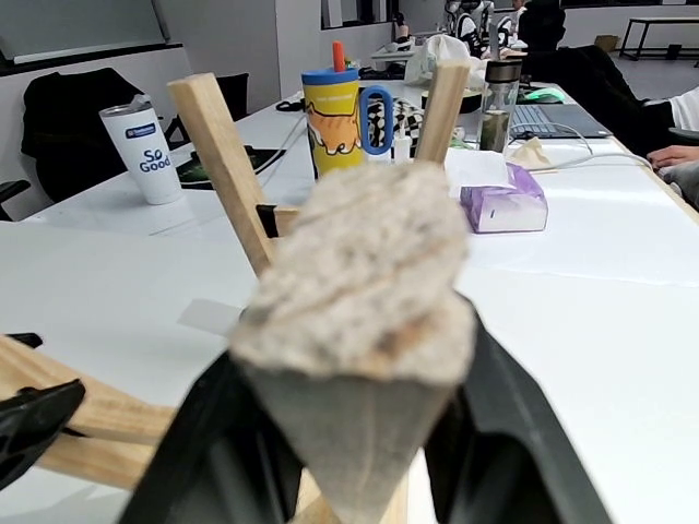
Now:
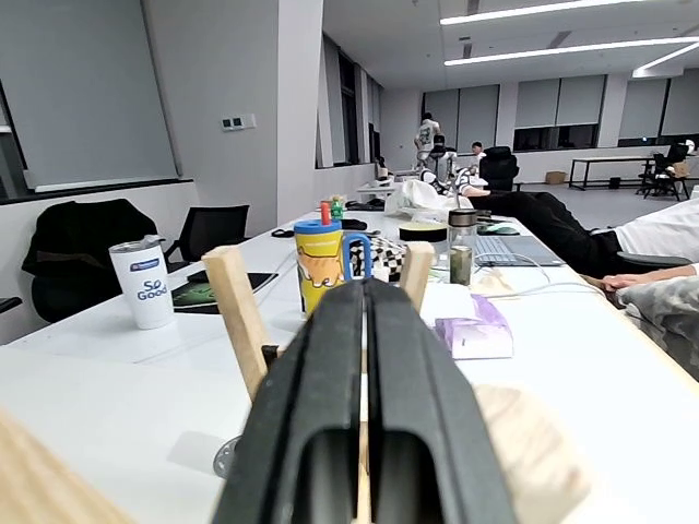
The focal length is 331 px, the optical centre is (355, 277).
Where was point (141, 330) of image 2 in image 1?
[151, 205]
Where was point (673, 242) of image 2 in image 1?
out of view
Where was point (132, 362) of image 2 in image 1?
[147, 236]
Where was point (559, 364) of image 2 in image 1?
[594, 236]
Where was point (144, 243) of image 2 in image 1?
[135, 106]
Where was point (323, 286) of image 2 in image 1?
[338, 153]
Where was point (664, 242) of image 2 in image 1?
out of view
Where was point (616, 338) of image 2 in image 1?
[660, 212]
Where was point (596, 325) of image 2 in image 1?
[640, 199]
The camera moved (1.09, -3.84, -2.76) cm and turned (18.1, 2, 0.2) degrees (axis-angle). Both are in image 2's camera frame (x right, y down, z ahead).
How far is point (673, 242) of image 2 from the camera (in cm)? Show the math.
In image 1: out of view, so can't triangulate
Depth ≈ 118.6 cm
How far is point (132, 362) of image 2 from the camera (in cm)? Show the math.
In image 1: (147, 236)
Lens distortion: small
Corrected for the turn = (147, 236) rotated by (-18.1, -2, -0.2) degrees = (128, 343)
Shift in y = 343 - 362 = -19 px
Pixels from centre = 343 - 277 = 66 px
Depth = (focal length · move down - pixels from centre · move ahead) / shift = (331 · (-3.84) - 66 · (-2.76)) / (-19) = (-1271.04 - (-182.16)) / (-19) = -1088.88 / (-19) = 57.3 cm
